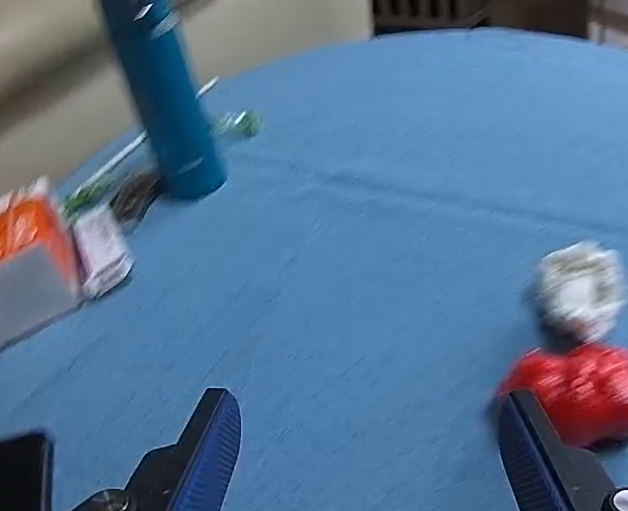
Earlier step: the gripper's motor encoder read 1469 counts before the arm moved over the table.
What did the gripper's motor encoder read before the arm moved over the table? 1469 counts
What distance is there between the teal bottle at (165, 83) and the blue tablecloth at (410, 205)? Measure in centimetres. 23.6
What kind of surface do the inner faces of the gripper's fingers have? ridged
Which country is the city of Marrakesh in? Morocco
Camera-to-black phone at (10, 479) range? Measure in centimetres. 28.7
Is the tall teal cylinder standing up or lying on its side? standing upright
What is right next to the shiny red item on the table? a crumpled white object
